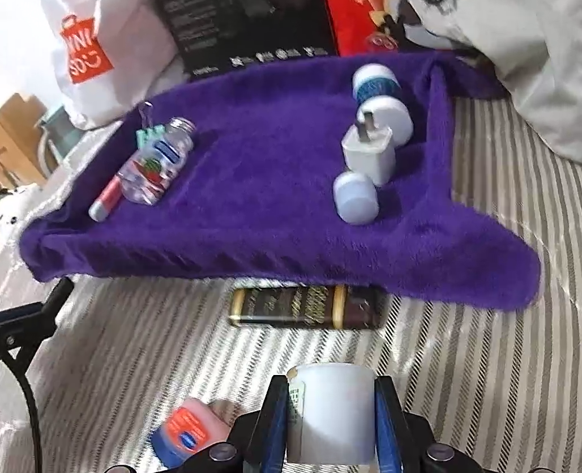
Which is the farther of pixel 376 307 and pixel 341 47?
pixel 341 47

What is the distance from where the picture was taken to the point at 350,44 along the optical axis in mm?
325

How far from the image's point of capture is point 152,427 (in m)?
0.162

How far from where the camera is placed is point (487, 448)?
0.109m

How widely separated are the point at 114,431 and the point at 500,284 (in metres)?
0.230

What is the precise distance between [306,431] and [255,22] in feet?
1.346

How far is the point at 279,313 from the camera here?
17.2 centimetres

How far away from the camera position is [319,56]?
36.8 centimetres

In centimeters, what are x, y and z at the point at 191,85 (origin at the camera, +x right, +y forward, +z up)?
(-11.2, 34.9, 16.9)

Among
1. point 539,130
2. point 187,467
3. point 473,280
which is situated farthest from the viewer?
point 539,130

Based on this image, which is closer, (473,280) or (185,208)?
(473,280)

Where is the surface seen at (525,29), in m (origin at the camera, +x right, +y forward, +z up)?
(0.144, 0.162, 0.146)

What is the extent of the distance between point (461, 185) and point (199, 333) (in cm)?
18.6

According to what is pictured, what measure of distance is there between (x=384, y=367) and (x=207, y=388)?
0.305 ft

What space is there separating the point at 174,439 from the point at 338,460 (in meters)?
0.092

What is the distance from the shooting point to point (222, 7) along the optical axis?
347mm

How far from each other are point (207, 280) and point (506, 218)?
188 mm

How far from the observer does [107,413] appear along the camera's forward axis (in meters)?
0.176

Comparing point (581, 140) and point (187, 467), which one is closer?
point (187, 467)

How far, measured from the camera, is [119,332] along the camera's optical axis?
0.213 m

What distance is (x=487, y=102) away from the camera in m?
0.254

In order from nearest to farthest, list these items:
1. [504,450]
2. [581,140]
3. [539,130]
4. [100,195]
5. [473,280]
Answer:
[504,450]
[473,280]
[581,140]
[539,130]
[100,195]

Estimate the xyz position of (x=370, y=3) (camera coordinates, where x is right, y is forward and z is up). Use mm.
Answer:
(66, 275, 229)
